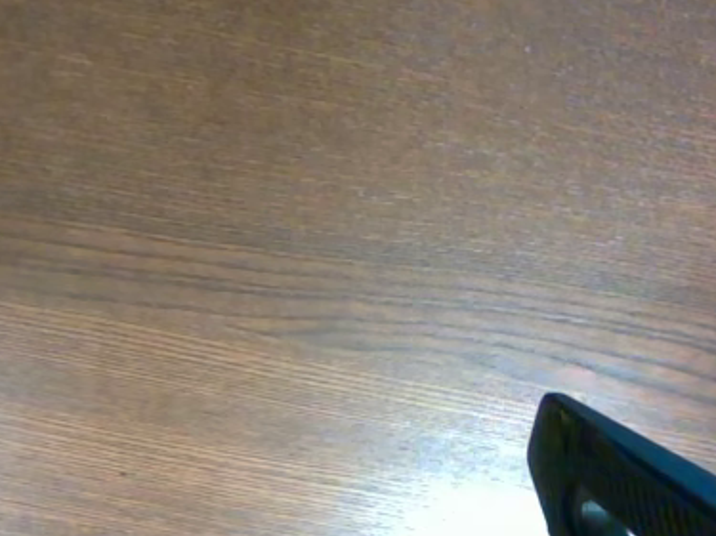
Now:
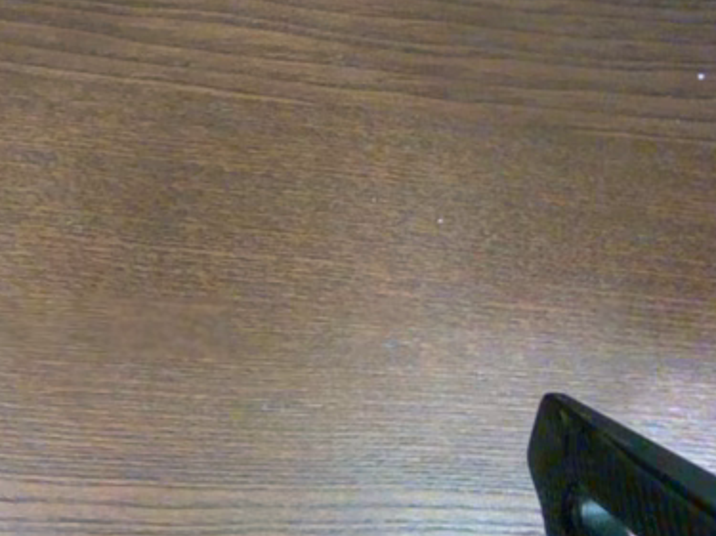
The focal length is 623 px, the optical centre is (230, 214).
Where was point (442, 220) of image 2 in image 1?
[528, 48]
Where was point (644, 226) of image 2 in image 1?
[696, 70]
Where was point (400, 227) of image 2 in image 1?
[493, 51]
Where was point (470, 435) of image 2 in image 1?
[528, 233]
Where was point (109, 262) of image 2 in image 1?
[245, 56]
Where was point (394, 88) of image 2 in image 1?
out of view
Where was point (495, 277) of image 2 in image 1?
[566, 102]
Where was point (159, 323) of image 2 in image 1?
[282, 113]
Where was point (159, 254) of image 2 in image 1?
[288, 53]
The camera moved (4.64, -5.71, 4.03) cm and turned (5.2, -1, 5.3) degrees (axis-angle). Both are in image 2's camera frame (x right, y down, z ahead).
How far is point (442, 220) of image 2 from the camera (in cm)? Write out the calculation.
In image 1: (528, 48)
Lens distortion: small
With the camera's turn undone = (528, 48) rotated by (-5.2, 1, -5.3) degrees = (521, 79)
Parallax in y = 79 - 220 = -141 px
Pixels from centre = 79 - 214 = -135 px
Depth = (focal length * move down - pixels from centre * move ahead) / parallax = (623 * (-5.71) - (-135) * 4.03) / (-141) = (-3557.33 - (-544.05)) / (-141) = -3013.28 / (-141) = 21.4 cm
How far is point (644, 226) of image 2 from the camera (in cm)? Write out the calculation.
In image 1: (696, 70)
Lens distortion: small
With the camera's turn undone = (696, 70) rotated by (-5.2, 1, -5.3) degrees = (691, 85)
Parallax in y = 85 - 226 = -141 px
Pixels from centre = 85 - 214 = -129 px
Depth = (focal length * move down - pixels from centre * move ahead) / parallax = (623 * (-5.71) - (-129) * 4.03) / (-141) = (-3557.33 - (-519.87)) / (-141) = -3037.46 / (-141) = 21.5 cm
